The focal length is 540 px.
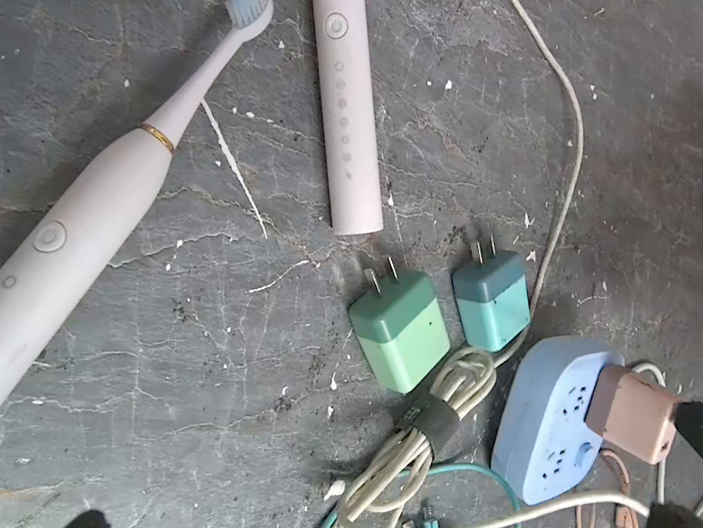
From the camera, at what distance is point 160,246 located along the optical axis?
21.9cm

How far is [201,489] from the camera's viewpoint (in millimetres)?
238

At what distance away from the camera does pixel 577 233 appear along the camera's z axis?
1.344 feet

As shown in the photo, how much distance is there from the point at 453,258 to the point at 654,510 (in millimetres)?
237

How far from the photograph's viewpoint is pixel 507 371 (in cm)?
36.6

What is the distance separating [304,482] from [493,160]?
0.210 m

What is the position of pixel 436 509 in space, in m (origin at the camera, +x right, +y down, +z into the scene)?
(0.052, 0.137, 0.331)

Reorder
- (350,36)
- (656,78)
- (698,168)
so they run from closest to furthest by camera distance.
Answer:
(350,36) < (656,78) < (698,168)

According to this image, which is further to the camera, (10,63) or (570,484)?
(570,484)

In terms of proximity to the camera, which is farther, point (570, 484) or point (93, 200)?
point (570, 484)

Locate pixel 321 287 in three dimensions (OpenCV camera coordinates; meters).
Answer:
(-0.013, 0.010, 0.268)

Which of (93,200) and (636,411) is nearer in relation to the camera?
(93,200)

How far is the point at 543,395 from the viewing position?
0.334 m

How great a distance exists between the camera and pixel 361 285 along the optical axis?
0.283 meters

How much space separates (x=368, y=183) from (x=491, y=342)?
12.6cm

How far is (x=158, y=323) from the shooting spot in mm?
221

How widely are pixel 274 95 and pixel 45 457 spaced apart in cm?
15.9

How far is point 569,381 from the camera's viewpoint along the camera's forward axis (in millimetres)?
340

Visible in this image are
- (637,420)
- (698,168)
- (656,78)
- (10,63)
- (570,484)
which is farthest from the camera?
(698,168)

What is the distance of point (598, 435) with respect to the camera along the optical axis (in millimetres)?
377

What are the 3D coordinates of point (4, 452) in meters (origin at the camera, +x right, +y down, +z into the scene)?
(-0.116, 0.059, 0.194)

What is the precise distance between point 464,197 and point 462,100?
0.055 m
